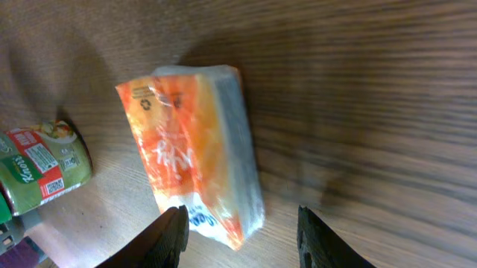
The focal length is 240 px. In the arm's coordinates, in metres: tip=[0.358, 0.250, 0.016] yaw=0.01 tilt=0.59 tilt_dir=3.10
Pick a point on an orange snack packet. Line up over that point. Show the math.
Orange snack packet: at (184, 108)
Going straight down, the gripper lands at: (239, 218)
Gap right in the image ~ -0.020 m
Gap up in the image ~ 0.043 m
Image right, in the arm's axes = (cos(yaw), sin(yaw)) = (cos(0.01), sin(0.01)) = (1.000, 0.010)
Image up, in the arm's axes = (-sin(yaw), cos(yaw)) = (-0.010, 1.000)
Move = gap right * image right + gap up * image up = -0.020 * (1.000, 0.010) + 0.043 * (-0.010, 1.000) = (-0.020, 0.043) m
Goal = tip + move = (0.358, 0.250) + (-0.020, 0.043) = (0.338, 0.293) m
Length of the move = sqrt((-0.020)**2 + 0.043**2) = 0.047 m
Already lined up (within 0.02 m)? 0.047 >= 0.02, so no
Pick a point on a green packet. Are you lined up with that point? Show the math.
Green packet: at (45, 161)
Going straight down, the gripper lands at: (239, 218)
Gap right in the image ~ -0.174 m
Gap up in the image ~ -0.025 m (measured parallel to the ground, though from here the point appears above the landing spot)
Image right, in the arm's axes = (cos(yaw), sin(yaw)) = (cos(0.01), sin(0.01)) = (1.000, 0.010)
Image up, in the arm's axes = (-sin(yaw), cos(yaw)) = (-0.010, 1.000)
Move = gap right * image right + gap up * image up = -0.174 * (1.000, 0.010) + (-0.025) * (-0.010, 1.000) = (-0.174, -0.027) m
Goal = tip + move = (0.358, 0.250) + (-0.174, -0.027) = (0.184, 0.223) m
Length of the move = sqrt((-0.174)**2 + (-0.027)**2) = 0.176 m
Lined up (within 0.02 m)? 0.176 >= 0.02, so no
